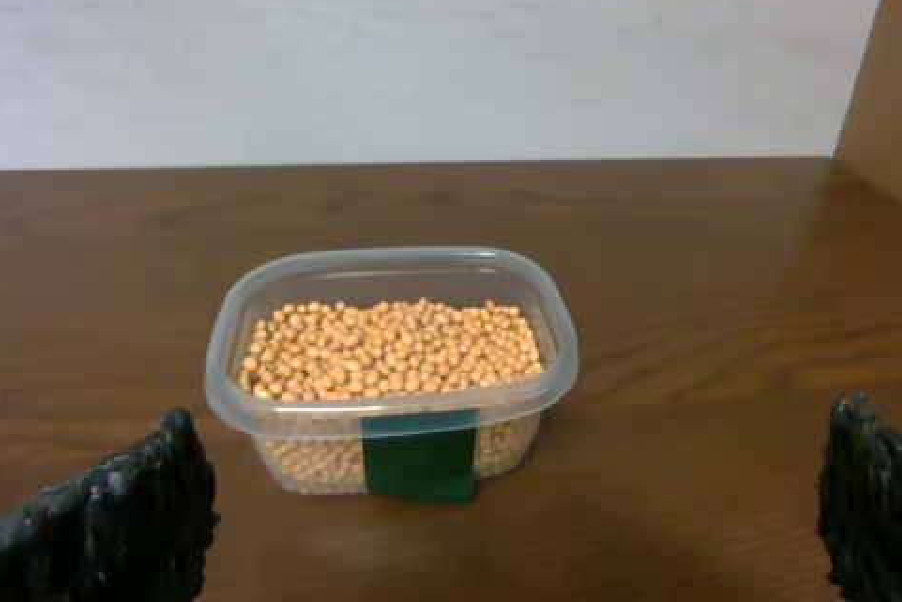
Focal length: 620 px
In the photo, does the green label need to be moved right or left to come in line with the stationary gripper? Right.
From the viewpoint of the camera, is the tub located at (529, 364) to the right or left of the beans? Right.
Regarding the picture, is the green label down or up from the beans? Down.
